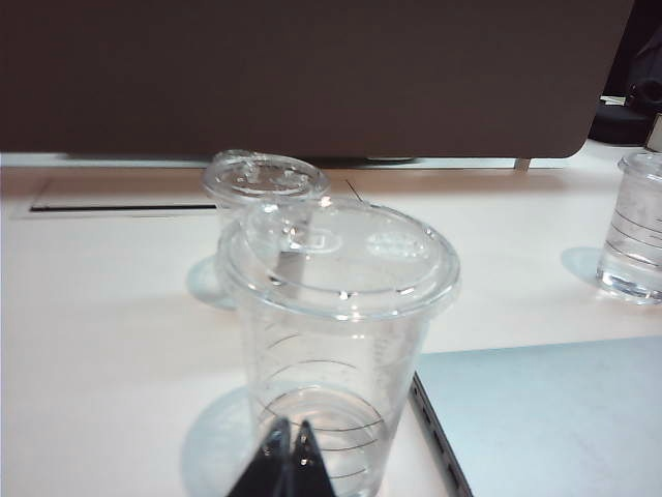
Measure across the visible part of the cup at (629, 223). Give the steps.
Real size ≈ 13.8 cm
Endpoints: (629, 154), (629, 300)
Size in the image = 300 - 154 = 146 px
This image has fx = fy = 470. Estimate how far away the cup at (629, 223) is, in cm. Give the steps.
Depth = focal length · real size / size in the image = 470 · 13.8 / 146 = 44.4 cm
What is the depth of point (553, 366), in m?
0.327
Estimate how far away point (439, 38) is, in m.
0.623
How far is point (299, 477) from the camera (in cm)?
7.9
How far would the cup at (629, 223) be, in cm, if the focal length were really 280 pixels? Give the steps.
Depth = focal length · real size / size in the image = 280 · 13.8 / 146 = 26.5 cm
